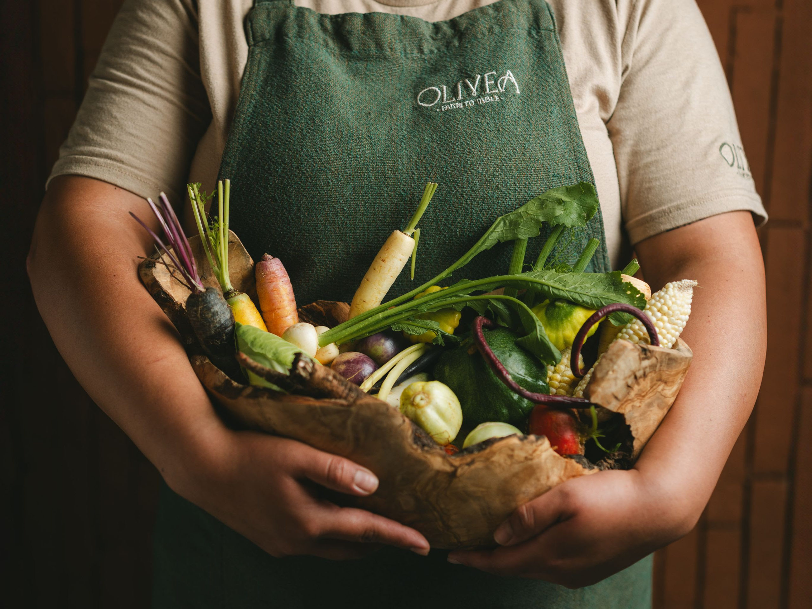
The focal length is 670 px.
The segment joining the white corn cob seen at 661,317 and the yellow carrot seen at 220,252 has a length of 13.1 in.
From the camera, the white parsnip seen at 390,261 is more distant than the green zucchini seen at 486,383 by 2.8 in.
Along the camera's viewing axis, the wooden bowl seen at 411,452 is 15.4 in out.
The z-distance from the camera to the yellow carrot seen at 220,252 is 20.6 in.
